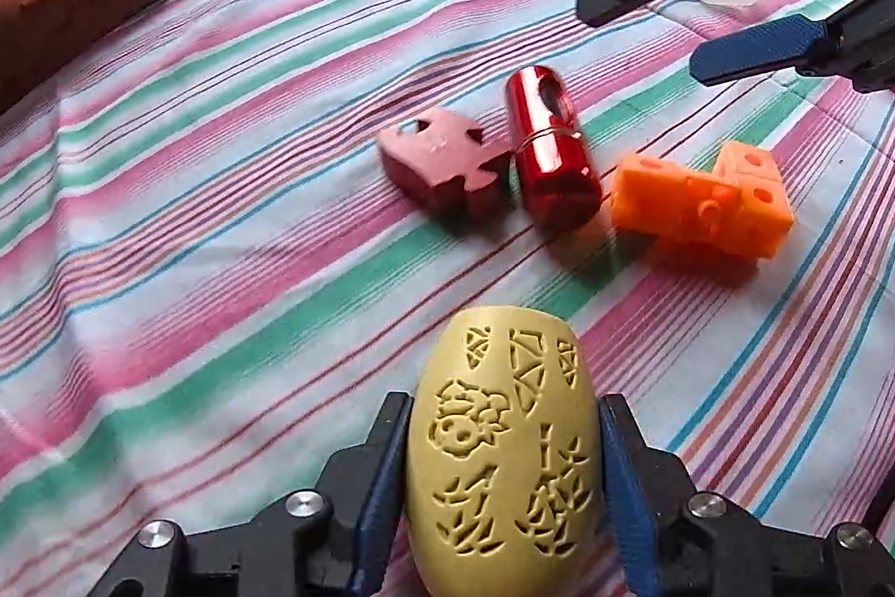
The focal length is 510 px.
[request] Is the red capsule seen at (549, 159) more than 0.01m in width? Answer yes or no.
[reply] Yes
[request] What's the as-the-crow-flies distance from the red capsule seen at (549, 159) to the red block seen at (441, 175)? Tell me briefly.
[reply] About 0.04m, straight-line.
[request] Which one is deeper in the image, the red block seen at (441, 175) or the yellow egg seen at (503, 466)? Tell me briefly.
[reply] My answer is the red block.
